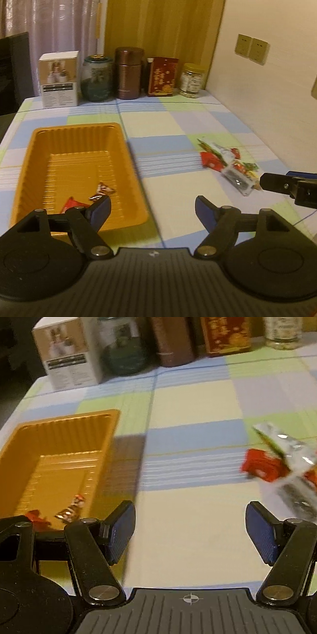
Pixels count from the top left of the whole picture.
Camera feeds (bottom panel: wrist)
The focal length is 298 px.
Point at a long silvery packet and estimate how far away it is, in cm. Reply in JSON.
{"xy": [286, 448], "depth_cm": 40.1}
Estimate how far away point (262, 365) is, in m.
0.647
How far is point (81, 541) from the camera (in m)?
0.079
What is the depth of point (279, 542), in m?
0.090
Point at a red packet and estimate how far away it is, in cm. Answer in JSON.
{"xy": [260, 464], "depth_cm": 38.8}
